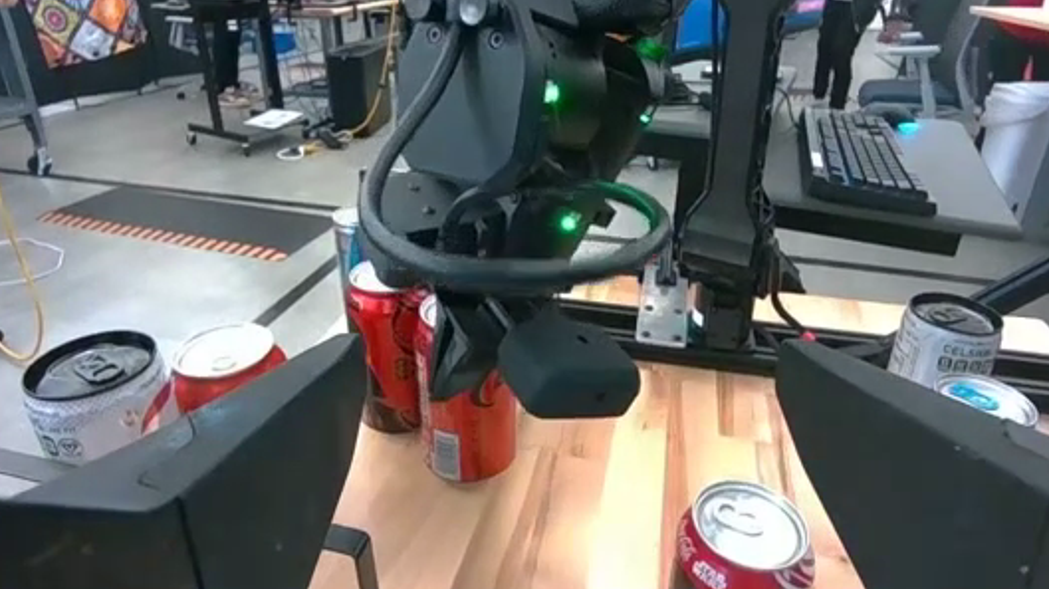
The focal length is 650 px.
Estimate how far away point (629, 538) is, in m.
0.448
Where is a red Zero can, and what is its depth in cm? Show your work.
Position in the image: (744, 556)
Edge pixels: (677, 542), (808, 542)
Apparent span = 808 - 677 = 131 px
Physical span ~ 6.0 cm
Depth = focal length * physical span / apparent span = 650 * 6.0 / 131 = 29.8 cm
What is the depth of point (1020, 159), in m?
2.948
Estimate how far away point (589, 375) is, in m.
0.273
